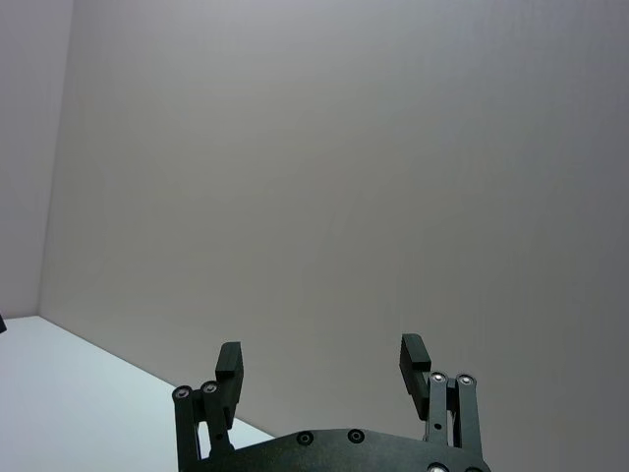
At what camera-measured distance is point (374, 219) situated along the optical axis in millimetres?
430

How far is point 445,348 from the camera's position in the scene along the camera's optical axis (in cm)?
39.0

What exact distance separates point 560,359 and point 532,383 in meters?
0.033

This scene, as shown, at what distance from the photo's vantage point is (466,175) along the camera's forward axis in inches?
15.04

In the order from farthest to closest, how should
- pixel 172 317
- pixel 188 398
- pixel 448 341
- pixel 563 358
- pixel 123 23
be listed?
pixel 123 23
pixel 172 317
pixel 448 341
pixel 563 358
pixel 188 398

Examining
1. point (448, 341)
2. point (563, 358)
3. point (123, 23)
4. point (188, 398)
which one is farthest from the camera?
point (123, 23)

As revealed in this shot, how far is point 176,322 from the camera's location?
57.2cm

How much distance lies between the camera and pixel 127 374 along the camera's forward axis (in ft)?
1.915

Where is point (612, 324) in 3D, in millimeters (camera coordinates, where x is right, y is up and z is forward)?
(253, -74, 322)

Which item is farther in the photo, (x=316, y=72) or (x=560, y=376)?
(x=316, y=72)

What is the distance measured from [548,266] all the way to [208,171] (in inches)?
16.80

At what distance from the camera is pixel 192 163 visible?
558 millimetres

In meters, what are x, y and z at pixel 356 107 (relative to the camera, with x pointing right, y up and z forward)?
(0.051, 0.147, 0.440)

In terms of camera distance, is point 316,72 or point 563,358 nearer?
point 563,358

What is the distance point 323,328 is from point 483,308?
0.179 meters

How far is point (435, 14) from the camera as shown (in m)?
0.394

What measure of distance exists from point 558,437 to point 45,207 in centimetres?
84.6

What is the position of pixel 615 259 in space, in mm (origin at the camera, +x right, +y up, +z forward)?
(255, -19, 321)

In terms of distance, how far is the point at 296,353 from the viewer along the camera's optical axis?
18.80 inches

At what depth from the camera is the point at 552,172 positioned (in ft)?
1.130

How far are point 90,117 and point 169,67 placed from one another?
0.204 m

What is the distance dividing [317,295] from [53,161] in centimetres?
58.8

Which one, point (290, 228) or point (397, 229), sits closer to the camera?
point (397, 229)
